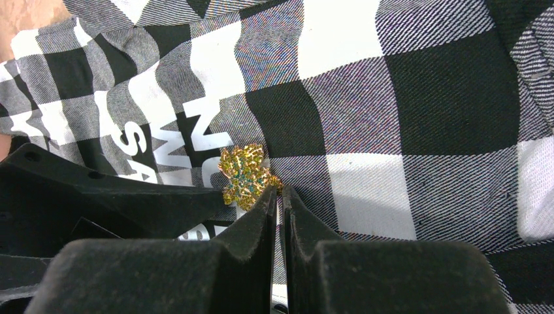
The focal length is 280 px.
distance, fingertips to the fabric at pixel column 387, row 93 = 73 mm.
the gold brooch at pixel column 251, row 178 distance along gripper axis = 9 mm.
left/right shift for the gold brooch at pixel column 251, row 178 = 15 mm to the left.
